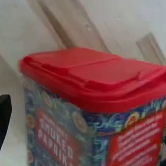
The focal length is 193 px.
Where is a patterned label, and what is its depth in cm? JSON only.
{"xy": [99, 135], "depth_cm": 6.1}
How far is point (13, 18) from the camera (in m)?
0.113
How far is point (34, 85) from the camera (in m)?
0.086
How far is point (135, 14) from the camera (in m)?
0.118
